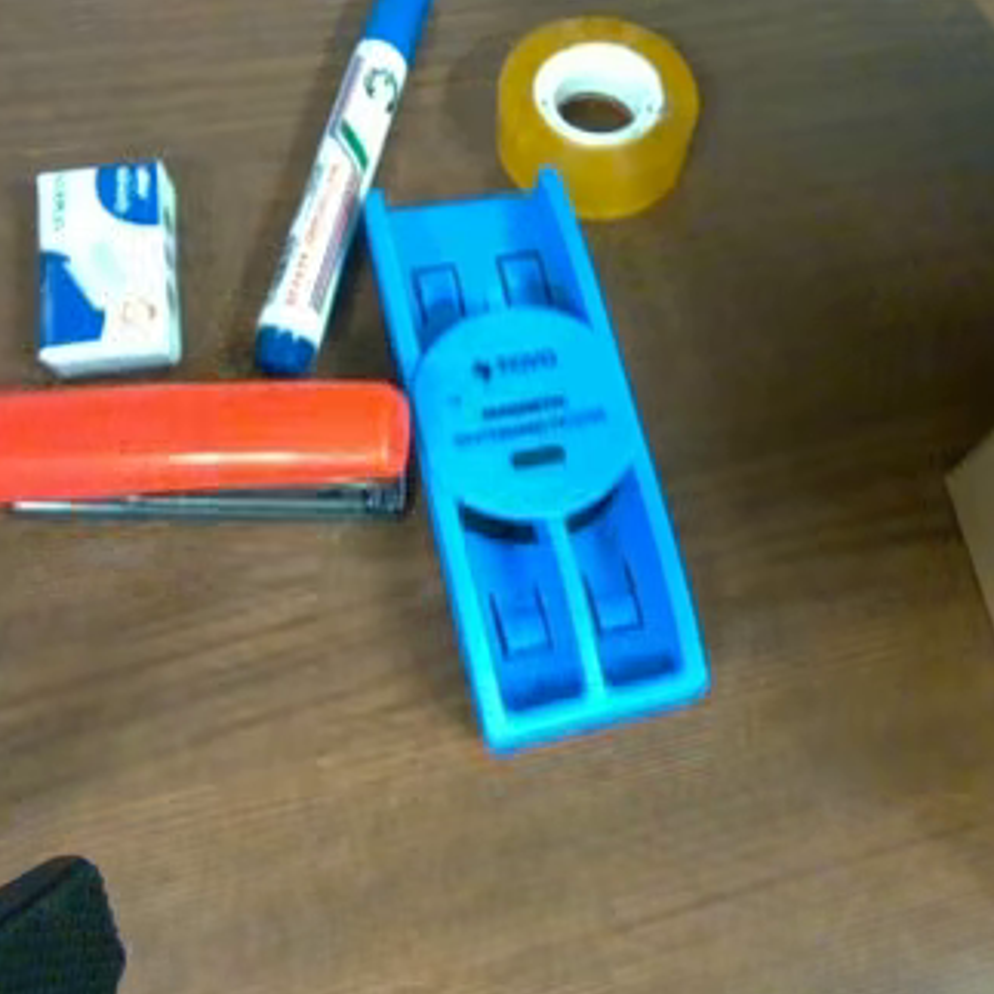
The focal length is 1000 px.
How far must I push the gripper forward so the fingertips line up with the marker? 0.203 m
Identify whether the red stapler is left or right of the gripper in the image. left
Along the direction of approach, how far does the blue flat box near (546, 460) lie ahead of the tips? 0.146 m
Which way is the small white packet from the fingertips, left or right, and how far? 0.123 m left
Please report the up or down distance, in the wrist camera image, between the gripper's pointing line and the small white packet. 0.029 m up
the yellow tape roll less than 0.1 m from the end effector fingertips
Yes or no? no
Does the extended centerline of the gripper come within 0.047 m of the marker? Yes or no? no
